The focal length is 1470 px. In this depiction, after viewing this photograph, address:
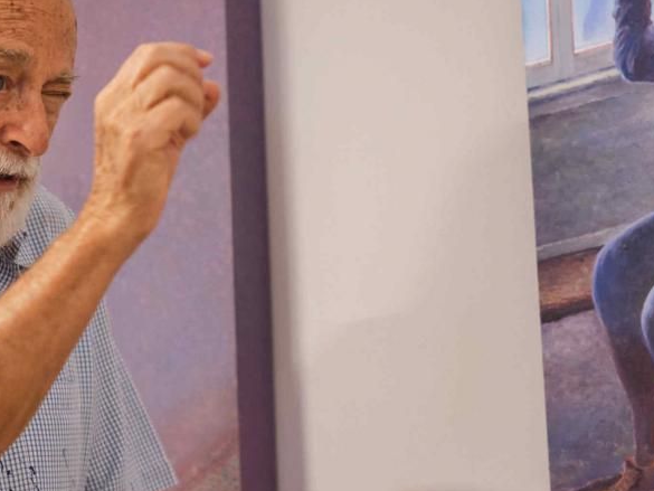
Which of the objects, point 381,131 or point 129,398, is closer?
point 129,398

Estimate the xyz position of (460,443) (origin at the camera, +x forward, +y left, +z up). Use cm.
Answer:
(190, -17, -26)

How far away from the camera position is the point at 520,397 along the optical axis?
1.86 metres

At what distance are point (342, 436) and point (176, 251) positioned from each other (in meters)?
0.36

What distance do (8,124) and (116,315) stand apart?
2.74ft

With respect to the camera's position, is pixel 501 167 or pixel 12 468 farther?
pixel 501 167

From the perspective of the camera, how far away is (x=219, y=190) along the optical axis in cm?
208

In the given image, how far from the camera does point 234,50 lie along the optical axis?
211 cm

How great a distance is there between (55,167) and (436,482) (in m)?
0.78

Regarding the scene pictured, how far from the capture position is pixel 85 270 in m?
1.11

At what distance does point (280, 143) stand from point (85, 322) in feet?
3.35

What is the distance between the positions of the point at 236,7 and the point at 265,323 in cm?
45

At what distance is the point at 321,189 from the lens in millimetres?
2073

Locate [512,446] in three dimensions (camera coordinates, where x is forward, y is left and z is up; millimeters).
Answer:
(1857, -237, -257)

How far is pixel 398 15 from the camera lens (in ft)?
6.69

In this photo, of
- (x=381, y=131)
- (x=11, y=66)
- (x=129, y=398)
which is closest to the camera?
(x=11, y=66)

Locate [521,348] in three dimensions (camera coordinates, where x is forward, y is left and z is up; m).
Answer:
(1.87, -0.25, -0.13)

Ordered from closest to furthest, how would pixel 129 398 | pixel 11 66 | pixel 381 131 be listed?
pixel 11 66 < pixel 129 398 < pixel 381 131

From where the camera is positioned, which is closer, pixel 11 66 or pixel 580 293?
pixel 11 66

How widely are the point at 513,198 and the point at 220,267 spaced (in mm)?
437

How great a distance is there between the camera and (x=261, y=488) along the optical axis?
6.67 ft

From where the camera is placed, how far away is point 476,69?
1952mm

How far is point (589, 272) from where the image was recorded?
178cm
